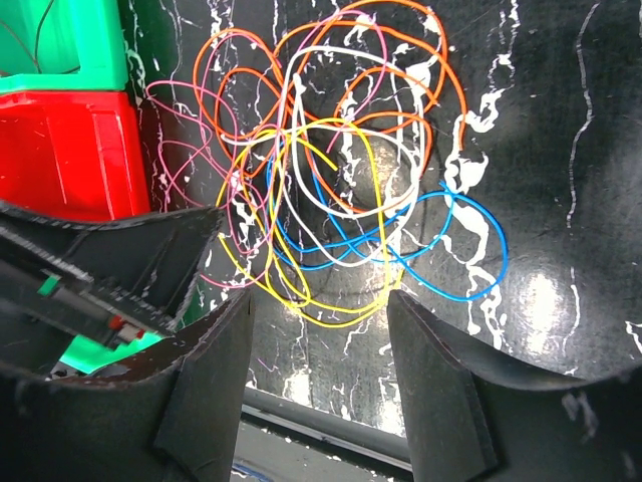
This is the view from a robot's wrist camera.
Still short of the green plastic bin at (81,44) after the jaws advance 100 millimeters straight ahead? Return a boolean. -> true
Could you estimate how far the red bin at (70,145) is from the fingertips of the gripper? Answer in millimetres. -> The gap is 385 millimeters.
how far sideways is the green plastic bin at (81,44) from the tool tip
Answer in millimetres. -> Looks like 181 millimeters left.
